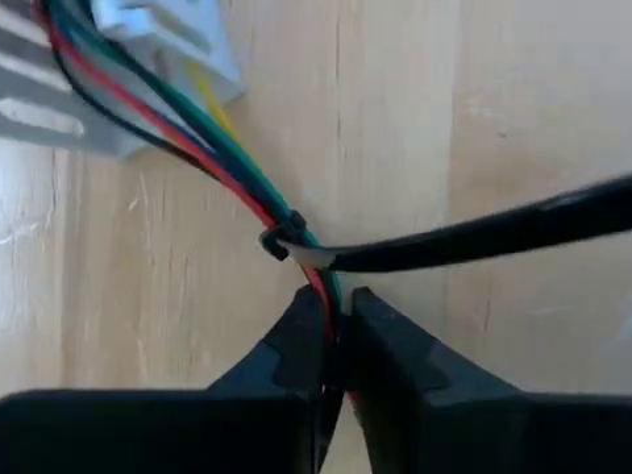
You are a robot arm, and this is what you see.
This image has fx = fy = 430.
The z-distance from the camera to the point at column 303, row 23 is 12.7 cm.
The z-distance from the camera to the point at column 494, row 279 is 11.2 cm.
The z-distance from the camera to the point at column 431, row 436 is 5.0 cm.
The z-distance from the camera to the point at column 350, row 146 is 12.3 cm.
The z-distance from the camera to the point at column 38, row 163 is 15.3 cm.
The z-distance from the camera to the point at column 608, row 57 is 10.6 cm.
